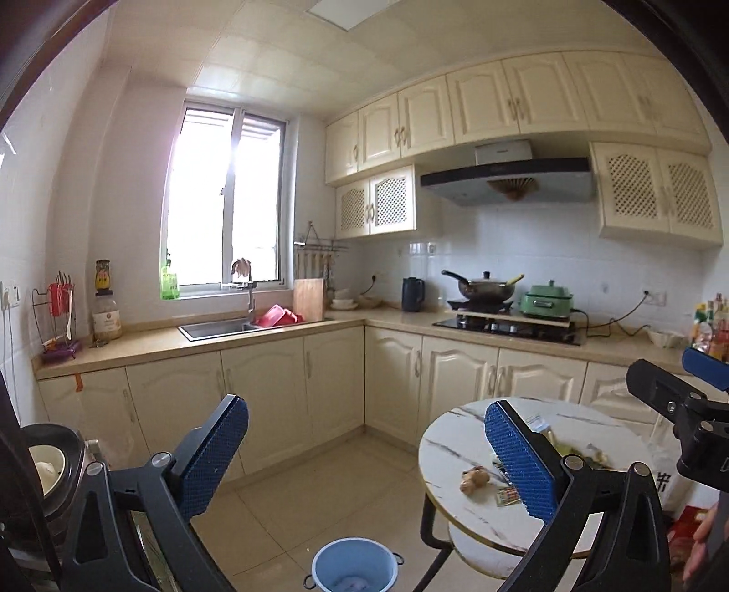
Q1. what is distance between the ginger at [474, 479] and the point at [289, 288]
Measure in metres. A rough figure will do.
A1. 1.7

Q2. When you look at this picture and think about how far things are from the camera, which would you say is nearer, the point at [345, 282] or the point at [243, 178]?
A2. point at [243, 178]

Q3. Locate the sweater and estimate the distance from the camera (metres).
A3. no sweater in view

